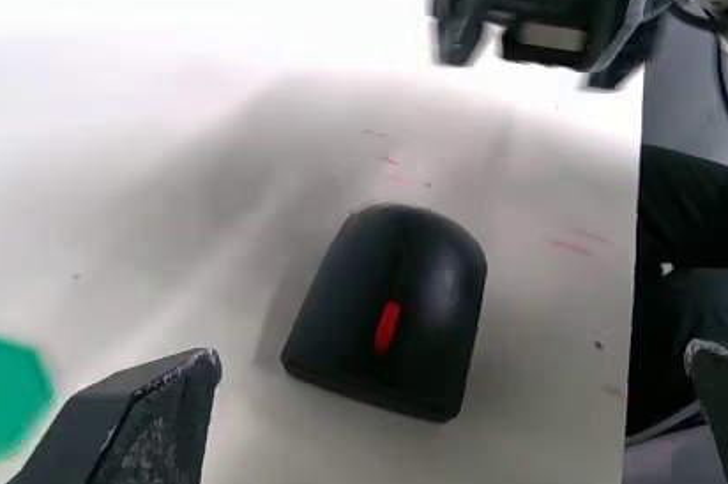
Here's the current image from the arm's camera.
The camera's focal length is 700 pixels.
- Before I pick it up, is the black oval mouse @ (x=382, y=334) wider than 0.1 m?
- no
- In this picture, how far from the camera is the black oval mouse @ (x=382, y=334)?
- approximately 8.6 in
